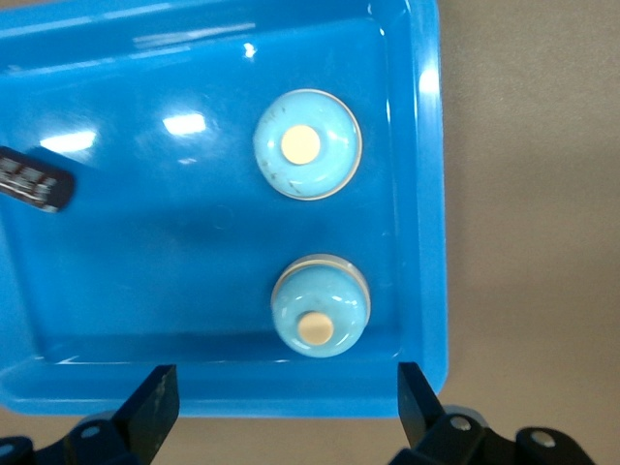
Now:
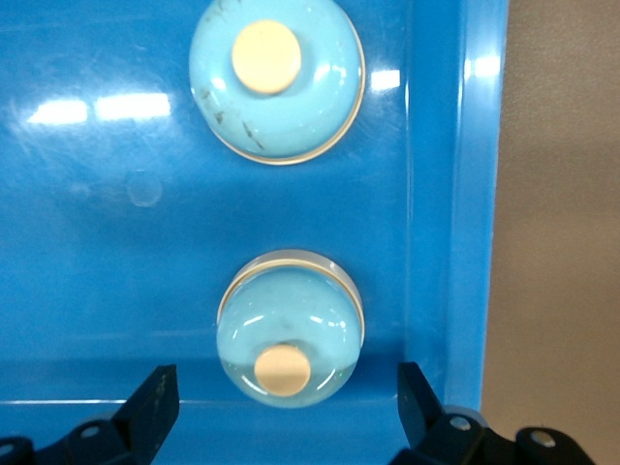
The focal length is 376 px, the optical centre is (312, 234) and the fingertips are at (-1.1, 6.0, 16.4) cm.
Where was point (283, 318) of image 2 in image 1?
[315, 297]
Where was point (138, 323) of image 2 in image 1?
[218, 306]
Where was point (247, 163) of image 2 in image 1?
[289, 198]
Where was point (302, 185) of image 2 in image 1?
[325, 211]
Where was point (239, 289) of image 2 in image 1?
[286, 280]
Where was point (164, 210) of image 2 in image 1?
[235, 230]
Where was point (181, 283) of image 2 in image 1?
[246, 278]
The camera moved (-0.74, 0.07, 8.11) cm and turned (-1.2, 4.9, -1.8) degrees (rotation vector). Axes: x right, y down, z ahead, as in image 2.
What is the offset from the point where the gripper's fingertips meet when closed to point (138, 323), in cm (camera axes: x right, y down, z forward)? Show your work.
Same point in image 1: (218, 306)
Lens distortion: small
Corrected for the turn = (218, 306) rotated by (1.2, -4.9, 1.8) degrees = (181, 296)
Shift in x = 181 - 138 = 43 px
Pixels from centre = 181 - 312 = -131 px
Depth = (focal length * move right - pixels from centre * move ahead) / shift = (376 * (-0.74) - (-131) * 8.11) / 43 = (-278.24 - (-1062.41)) / 43 = 784.17 / 43 = 18.2 cm
Right of the camera = (x - centre x) * depth / focal length = (138 - 312) * 18.2 / 376 = -8.4 cm
Down from the camera = (y - centre y) * depth / focal length = (323 - 234) * 18.2 / 376 = 4.3 cm
Offset = (right, down, depth) - fingertips = (-8.4, 4.3, 18.2) - (-1.1, 6.0, 16.4) = (-7.3, -1.7, 1.8) cm
If I closed now, would that point be between the fingertips? no
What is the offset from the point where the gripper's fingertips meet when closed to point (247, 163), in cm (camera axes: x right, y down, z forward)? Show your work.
Same point in image 1: (289, 198)
Lens distortion: small
Corrected for the turn = (289, 198) rotated by (1.2, -4.9, 1.8) degrees = (258, 188)
Shift in y = 188 - 163 = 25 px
Pixels from centre = 188 - 234 = -46 px
Depth = (focal length * move down - pixels from centre * move ahead) / shift = (376 * 0.07 - (-46) * 8.11) / 25 = (26.32 - (-373.06)) / 25 = 399.38 / 25 = 16.0 cm
Right of the camera = (x - centre x) * depth / focal length = (247 - 312) * 16.0 / 376 = -2.8 cm
Down from the camera = (y - centre y) * depth / focal length = (163 - 234) * 16.0 / 376 = -3.0 cm
Offset = (right, down, depth) - fingertips = (-2.8, -3.0, 16.0) - (-1.1, 6.0, 16.4) = (-1.7, -9.0, -0.4) cm
If I closed now, would that point be between the fingertips? no
